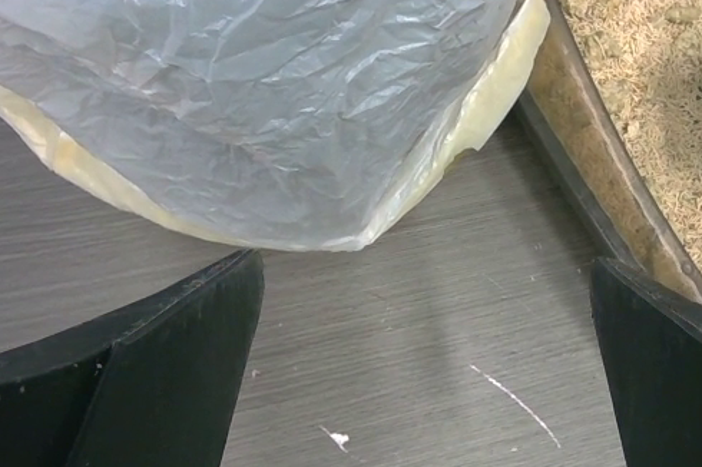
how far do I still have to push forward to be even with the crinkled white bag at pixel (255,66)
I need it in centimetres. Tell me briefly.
That'd be 3.8 cm.
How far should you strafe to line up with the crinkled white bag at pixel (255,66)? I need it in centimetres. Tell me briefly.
Something like 4.3 cm left.
